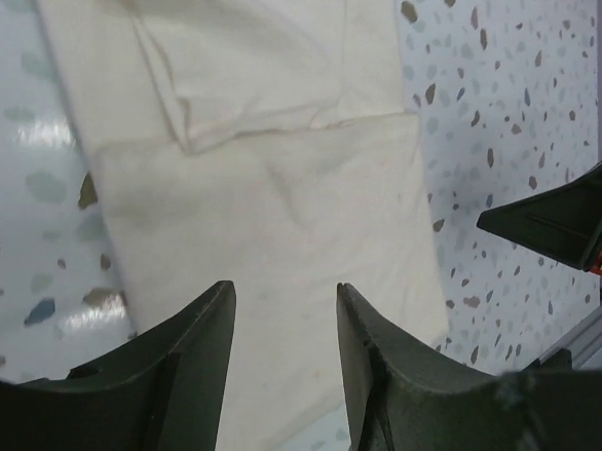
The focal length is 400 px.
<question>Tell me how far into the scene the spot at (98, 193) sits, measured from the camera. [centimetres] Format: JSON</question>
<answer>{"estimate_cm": 21}</answer>
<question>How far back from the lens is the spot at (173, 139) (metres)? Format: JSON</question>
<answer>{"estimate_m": 0.23}</answer>
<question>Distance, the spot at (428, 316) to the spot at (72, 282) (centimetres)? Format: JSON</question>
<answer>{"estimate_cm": 30}</answer>
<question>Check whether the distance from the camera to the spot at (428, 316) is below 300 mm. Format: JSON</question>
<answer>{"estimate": false}</answer>
